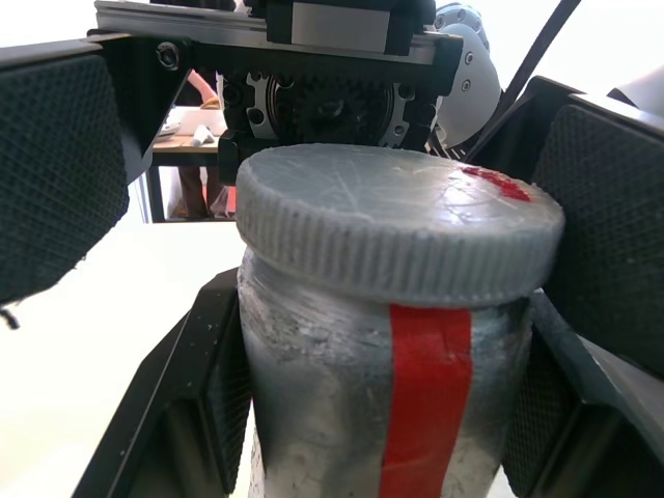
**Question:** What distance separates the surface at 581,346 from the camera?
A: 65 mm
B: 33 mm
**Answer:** A: 65 mm

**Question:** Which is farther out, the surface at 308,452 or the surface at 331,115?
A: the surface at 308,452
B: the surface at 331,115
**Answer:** B: the surface at 331,115

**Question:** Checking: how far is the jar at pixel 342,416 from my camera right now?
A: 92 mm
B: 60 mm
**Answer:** B: 60 mm

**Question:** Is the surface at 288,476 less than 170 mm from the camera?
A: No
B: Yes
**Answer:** B: Yes

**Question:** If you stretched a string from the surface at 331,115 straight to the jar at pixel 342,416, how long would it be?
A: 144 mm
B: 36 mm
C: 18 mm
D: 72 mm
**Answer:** D: 72 mm

